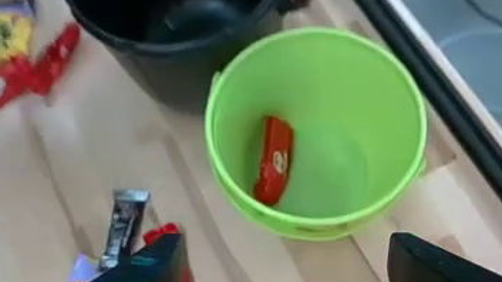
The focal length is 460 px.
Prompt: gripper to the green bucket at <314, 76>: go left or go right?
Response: The green bucket at <314, 76>? right.

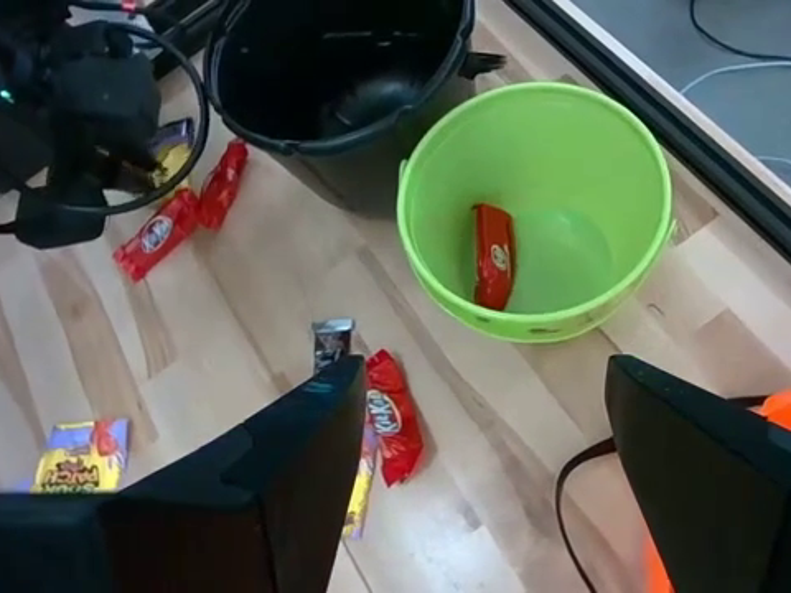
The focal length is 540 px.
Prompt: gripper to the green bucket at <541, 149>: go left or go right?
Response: The green bucket at <541, 149>? right.

